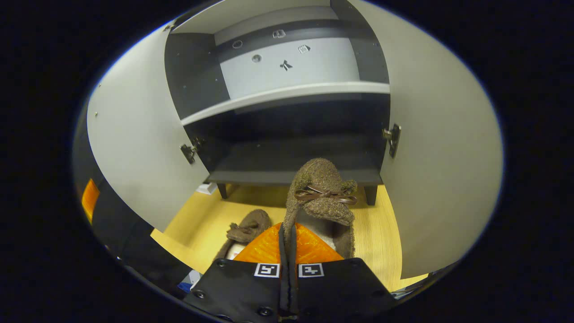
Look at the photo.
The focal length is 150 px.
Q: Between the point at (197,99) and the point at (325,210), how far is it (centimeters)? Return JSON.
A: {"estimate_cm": 48.7}
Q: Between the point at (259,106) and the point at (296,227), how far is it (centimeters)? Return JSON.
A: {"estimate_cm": 52.0}
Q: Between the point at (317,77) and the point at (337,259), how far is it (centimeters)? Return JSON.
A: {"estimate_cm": 55.6}
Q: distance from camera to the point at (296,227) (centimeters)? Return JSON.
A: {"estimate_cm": 12.5}
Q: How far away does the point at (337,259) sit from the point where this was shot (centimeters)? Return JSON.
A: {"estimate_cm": 7.3}
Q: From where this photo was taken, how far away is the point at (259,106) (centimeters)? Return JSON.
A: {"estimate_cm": 51.2}
